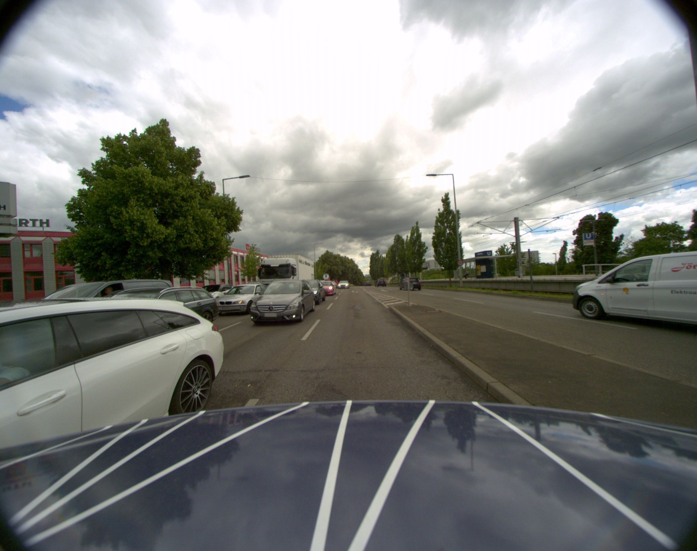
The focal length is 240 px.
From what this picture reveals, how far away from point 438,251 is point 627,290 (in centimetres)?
1987

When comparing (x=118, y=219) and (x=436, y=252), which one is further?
(x=436, y=252)

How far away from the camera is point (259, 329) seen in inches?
332

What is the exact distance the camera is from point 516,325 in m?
7.70

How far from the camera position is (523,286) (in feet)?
75.6

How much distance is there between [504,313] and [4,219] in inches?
1196

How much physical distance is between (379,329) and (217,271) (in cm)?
3792

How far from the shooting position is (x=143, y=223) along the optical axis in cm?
1187

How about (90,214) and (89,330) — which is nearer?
(89,330)

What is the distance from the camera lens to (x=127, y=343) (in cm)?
225

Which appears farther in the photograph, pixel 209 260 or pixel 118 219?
pixel 209 260

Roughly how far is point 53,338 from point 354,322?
7857 millimetres

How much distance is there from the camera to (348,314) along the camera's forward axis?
11.1m

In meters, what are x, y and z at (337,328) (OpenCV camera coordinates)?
(-0.41, 1.66, 8.18)

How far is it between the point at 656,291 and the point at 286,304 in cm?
986

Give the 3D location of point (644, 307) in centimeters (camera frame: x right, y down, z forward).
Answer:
(739, 72, 614)

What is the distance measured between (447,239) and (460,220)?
2633 mm

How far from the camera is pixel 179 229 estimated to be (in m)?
14.0

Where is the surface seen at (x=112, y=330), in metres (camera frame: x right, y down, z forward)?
(-2.09, 0.46, 2.16)

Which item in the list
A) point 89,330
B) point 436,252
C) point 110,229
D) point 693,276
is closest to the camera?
point 89,330

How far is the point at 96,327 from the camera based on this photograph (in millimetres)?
2053

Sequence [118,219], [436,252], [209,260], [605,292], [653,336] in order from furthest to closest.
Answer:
[436,252] > [209,260] > [118,219] > [605,292] > [653,336]

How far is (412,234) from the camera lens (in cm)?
3706
